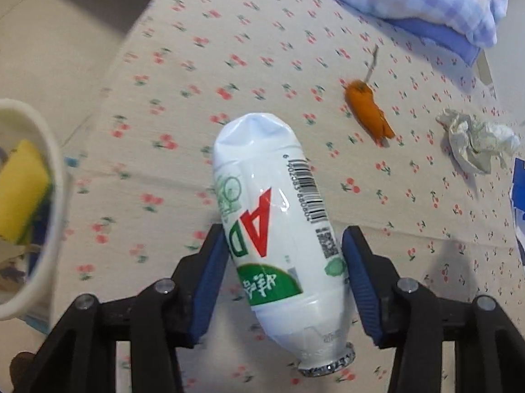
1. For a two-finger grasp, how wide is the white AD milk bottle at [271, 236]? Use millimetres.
42 mm
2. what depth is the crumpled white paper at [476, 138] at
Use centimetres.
28.0 cm
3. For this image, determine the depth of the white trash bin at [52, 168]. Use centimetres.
15.3 cm
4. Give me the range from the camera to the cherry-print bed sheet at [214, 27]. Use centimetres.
24.9 cm
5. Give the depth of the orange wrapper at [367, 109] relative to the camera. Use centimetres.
25.4 cm
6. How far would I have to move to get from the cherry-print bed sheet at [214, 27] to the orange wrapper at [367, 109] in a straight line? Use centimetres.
16.9 cm
